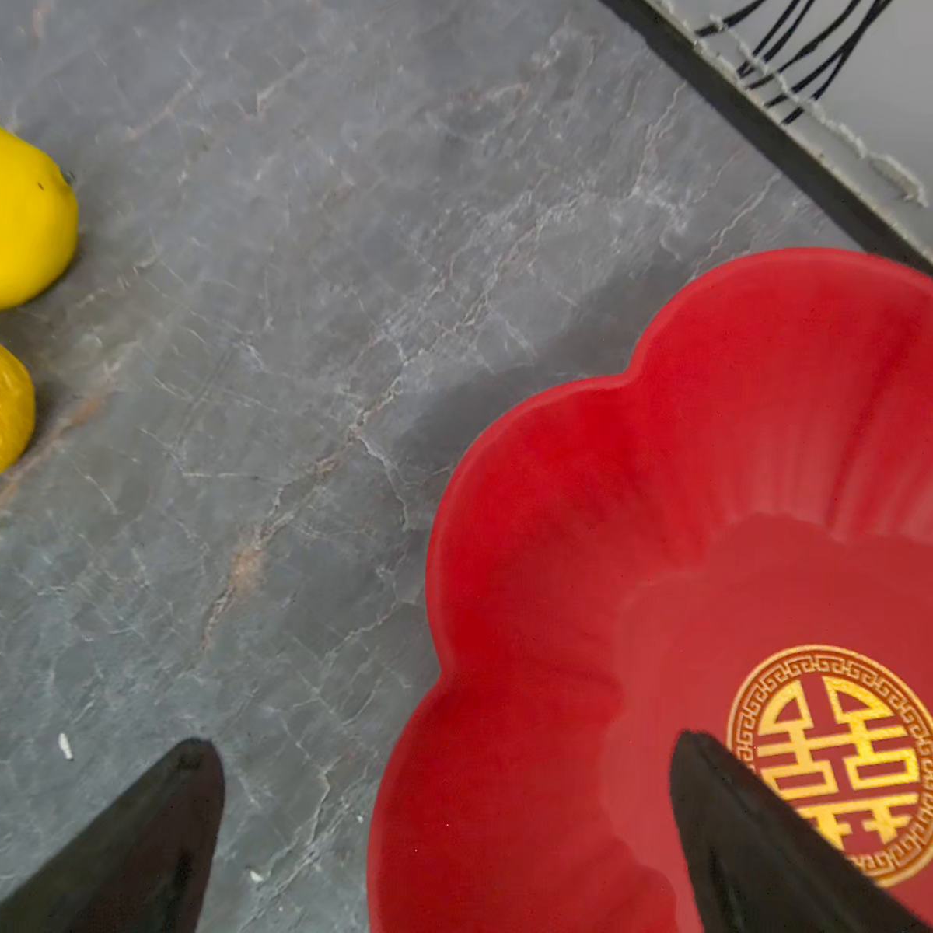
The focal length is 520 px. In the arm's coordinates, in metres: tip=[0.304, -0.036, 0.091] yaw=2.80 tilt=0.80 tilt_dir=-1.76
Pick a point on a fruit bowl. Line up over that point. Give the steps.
Fruit bowl: pixel (847, 405)
Going straight down, the gripper lands at: (466, 724)
Error right in the picture ≈ 0.118 m
Error up in the picture ≈ 0.084 m
Picture right, in the arm's axes = (cos(yaw), sin(yaw)) = (cos(2.80), sin(2.80)) = (-0.942, 0.335)
Picture up, in the arm's axes = (-sin(yaw), cos(yaw)) = (-0.335, -0.942)
Move = error right × picture right + error up × picture up = 0.118 × (-0.942, 0.335) + 0.084 × (-0.335, -0.942) = (-0.139, -0.040) m
Goal = tip + move = (0.304, -0.036) + (-0.139, -0.040) = (0.165, -0.076) m
Length of the move = √((-0.139)² + (-0.040)²) = 0.145 m
Lined up already (within 0.02 m)? 0.145 ≥ 0.02, so no
